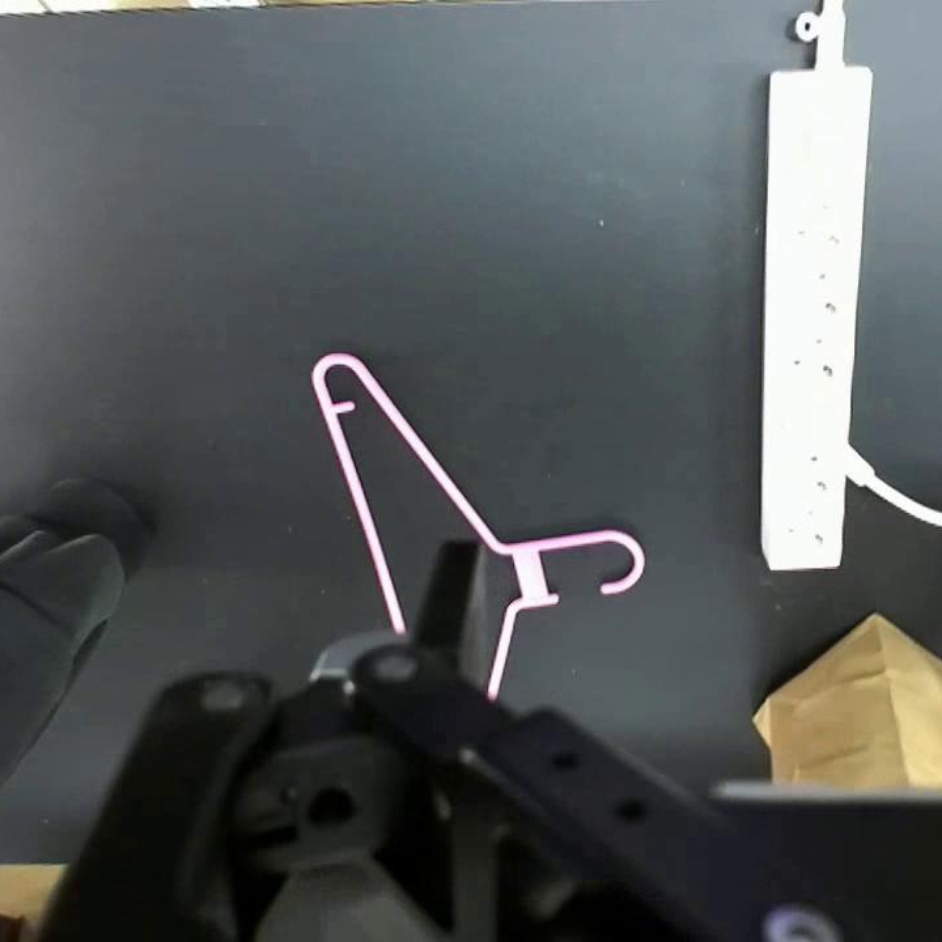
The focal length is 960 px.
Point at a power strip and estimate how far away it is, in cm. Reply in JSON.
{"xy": [817, 326], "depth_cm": 61.4}
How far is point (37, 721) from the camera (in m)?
0.504
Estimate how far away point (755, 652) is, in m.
0.758
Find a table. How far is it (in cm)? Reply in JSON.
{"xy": [563, 237], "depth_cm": 61.3}
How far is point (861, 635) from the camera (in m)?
0.726
